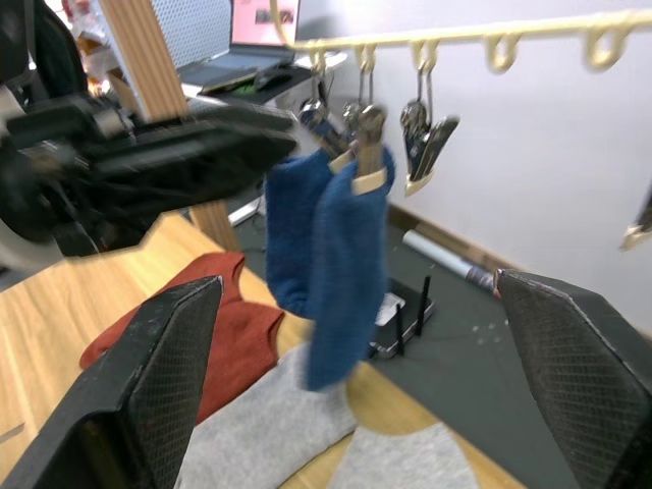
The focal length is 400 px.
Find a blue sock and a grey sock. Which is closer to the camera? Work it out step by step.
Blue sock: pixel (283, 270), depth ≈ 25.6 cm
Grey sock: pixel (424, 458), depth ≈ 28.9 cm
Compare the depths: 25.6 < 28.9
Closer to the camera: blue sock
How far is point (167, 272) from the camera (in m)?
0.48
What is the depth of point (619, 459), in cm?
6.2
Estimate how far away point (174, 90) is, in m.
0.43
